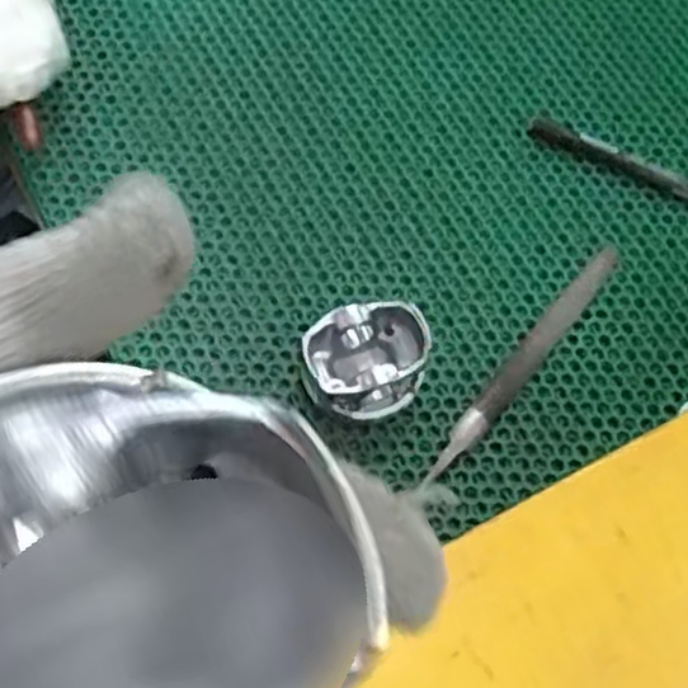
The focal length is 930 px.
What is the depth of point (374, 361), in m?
0.597
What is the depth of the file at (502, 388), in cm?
64.6
